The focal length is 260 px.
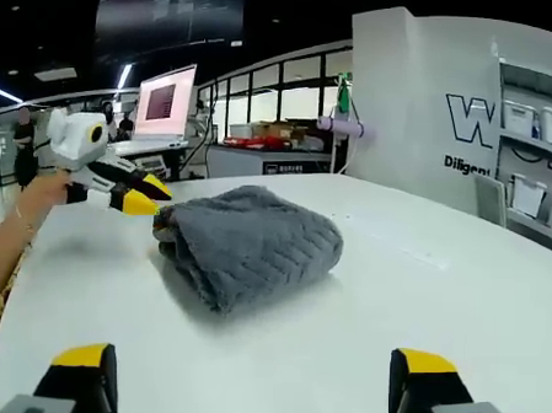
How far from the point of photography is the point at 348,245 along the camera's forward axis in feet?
1.372

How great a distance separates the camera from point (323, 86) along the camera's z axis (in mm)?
3602

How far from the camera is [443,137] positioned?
208.9cm

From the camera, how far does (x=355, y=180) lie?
44.99 inches

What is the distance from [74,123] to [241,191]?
0.813 feet

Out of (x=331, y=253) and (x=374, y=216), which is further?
(x=374, y=216)

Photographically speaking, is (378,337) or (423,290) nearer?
(378,337)

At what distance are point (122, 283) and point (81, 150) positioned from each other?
0.174m

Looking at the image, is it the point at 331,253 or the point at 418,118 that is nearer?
the point at 331,253

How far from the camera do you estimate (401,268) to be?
347 millimetres

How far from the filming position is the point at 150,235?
38.8cm

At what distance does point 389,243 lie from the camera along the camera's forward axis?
43.5cm

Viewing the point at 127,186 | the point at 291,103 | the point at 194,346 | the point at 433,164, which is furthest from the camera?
the point at 291,103

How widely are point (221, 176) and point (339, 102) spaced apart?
1.514 meters

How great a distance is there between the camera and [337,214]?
58.1 centimetres

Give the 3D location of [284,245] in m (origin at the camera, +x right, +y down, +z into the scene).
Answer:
(0.009, 0.040, 0.267)

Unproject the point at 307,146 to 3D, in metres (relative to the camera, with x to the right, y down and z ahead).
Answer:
(0.347, -0.641, 2.709)

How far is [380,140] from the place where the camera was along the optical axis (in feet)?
8.402

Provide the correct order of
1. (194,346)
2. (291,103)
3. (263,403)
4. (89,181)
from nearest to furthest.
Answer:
(263,403), (194,346), (89,181), (291,103)

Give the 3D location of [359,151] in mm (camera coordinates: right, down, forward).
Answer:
(941, -620, 2752)

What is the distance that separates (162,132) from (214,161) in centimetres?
226.2

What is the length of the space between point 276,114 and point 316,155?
2.241m

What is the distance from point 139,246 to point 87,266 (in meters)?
0.089
